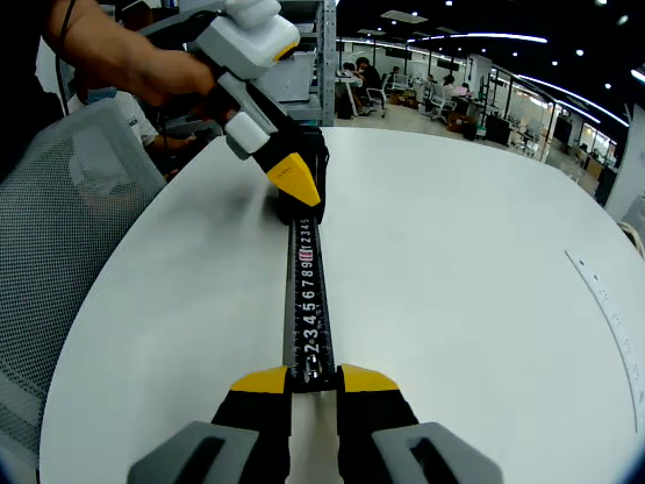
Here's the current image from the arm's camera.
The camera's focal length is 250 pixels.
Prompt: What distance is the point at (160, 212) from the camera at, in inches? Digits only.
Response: 10.3

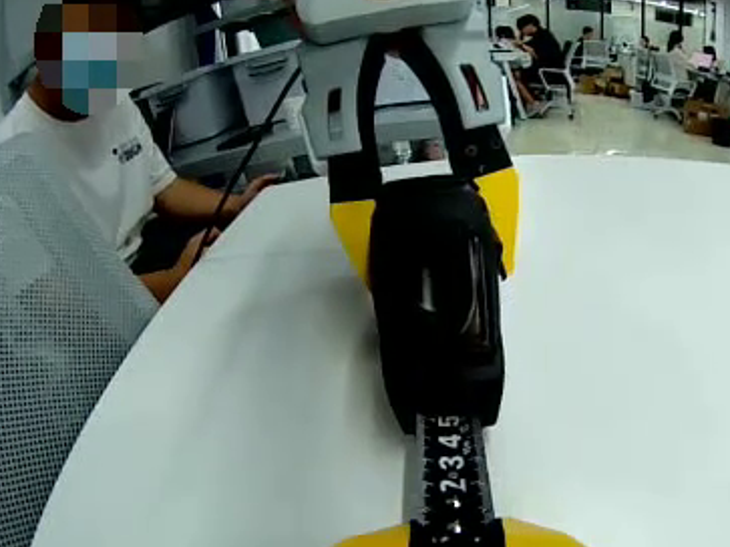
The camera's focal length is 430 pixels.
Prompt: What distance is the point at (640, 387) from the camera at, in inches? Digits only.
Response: 6.1

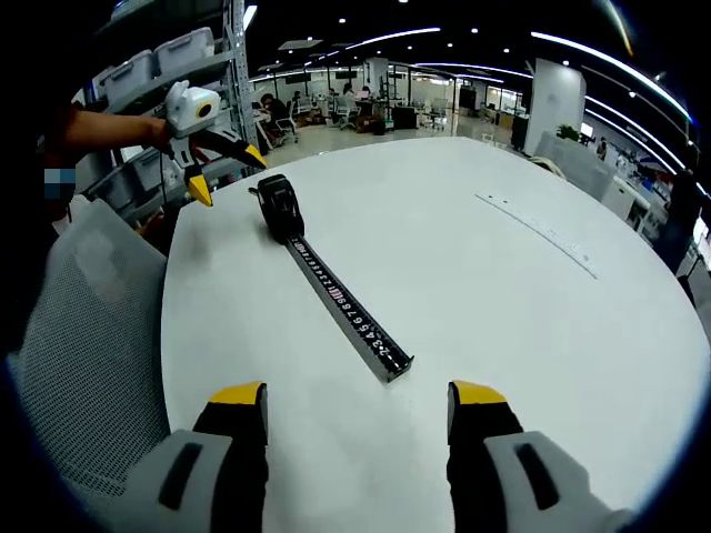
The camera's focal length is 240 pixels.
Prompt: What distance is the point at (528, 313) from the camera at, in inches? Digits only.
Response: 8.4

